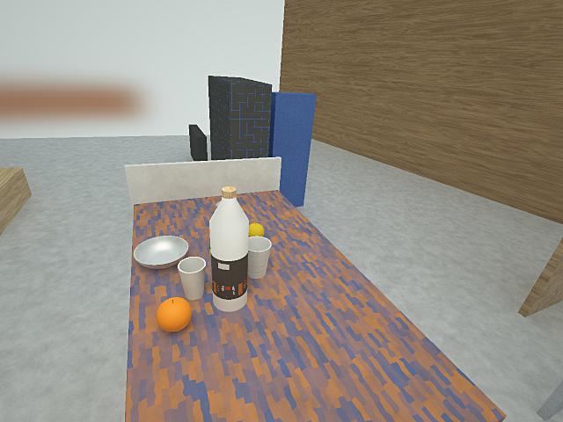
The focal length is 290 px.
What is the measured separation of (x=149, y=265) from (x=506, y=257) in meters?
2.514

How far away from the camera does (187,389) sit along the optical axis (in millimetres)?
539

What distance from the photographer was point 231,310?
715 mm

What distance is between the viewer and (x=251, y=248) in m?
0.849

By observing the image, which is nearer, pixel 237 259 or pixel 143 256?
pixel 237 259

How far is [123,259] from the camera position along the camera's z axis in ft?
6.045

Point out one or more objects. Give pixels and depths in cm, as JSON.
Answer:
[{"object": "bottle", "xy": [229, 252], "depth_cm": 63.5}, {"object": "bowl", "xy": [161, 251], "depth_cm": 90.7}, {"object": "cup", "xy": [194, 279], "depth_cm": 70.3}]

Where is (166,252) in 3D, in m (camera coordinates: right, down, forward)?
(-0.361, 0.131, 0.905)

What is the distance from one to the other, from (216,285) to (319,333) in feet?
0.880

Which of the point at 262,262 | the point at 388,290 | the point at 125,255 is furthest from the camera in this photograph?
the point at 125,255

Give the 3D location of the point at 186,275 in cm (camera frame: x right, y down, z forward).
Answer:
(-22.8, 15.6, 69.3)

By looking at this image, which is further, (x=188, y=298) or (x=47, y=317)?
(x=47, y=317)

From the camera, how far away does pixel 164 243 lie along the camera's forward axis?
3.024 feet

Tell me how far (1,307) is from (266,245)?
5.032 feet

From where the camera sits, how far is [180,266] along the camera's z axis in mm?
724

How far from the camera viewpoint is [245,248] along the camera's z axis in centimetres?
66.1

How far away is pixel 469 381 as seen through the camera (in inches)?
23.37

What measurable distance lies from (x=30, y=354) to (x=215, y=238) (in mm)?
1240
